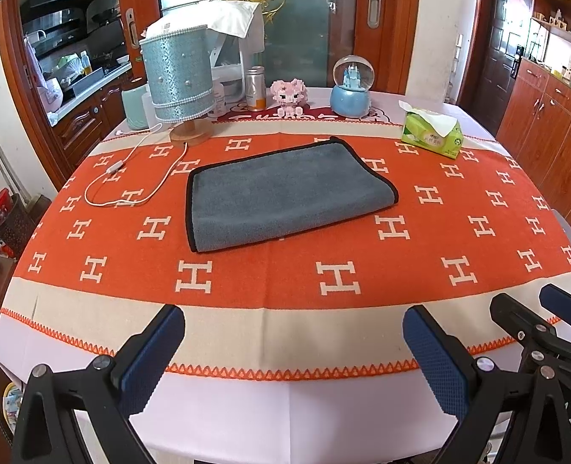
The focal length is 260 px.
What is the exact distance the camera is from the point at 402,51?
0.617 metres

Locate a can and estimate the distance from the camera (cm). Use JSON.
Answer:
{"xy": [255, 88], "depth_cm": 56.6}

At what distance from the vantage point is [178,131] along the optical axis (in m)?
0.512

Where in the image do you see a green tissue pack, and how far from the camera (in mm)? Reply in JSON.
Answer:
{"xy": [433, 133], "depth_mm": 444}

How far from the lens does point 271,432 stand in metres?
0.191

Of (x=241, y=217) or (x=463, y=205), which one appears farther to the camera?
(x=463, y=205)

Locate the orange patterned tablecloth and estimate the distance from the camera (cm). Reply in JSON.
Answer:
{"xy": [335, 277], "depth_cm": 29.9}

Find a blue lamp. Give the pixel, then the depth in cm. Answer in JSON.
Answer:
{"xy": [178, 78], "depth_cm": 38.4}

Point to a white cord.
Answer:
(115, 167)

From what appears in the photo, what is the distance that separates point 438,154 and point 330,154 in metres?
0.259

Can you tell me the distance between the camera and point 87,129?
1193 mm

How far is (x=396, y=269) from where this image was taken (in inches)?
11.92

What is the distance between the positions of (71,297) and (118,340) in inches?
4.76

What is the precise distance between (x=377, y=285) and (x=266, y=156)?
0.944 feet

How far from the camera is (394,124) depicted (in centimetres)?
56.4

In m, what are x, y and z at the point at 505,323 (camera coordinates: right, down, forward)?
(0.130, 0.054, 0.106)

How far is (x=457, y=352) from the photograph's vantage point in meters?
0.068

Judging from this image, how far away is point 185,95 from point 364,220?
38.3cm

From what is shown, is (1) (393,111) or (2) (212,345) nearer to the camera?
(2) (212,345)

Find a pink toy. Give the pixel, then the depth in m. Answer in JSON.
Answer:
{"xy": [288, 95], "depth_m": 0.550}

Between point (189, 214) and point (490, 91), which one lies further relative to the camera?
point (490, 91)

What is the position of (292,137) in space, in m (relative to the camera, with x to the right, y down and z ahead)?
(0.014, -0.194, 0.509)

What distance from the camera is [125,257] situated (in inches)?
12.70
